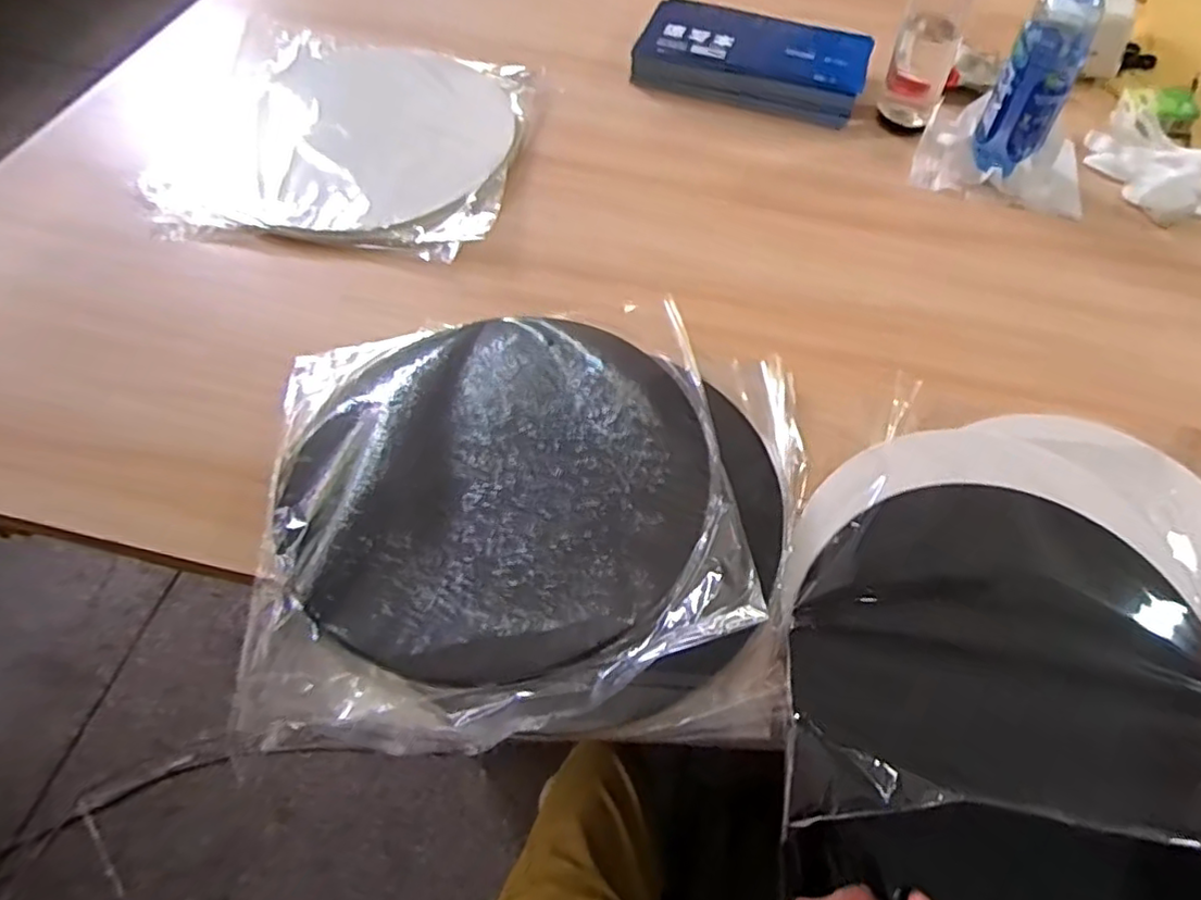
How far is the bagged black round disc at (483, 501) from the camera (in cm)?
50.3
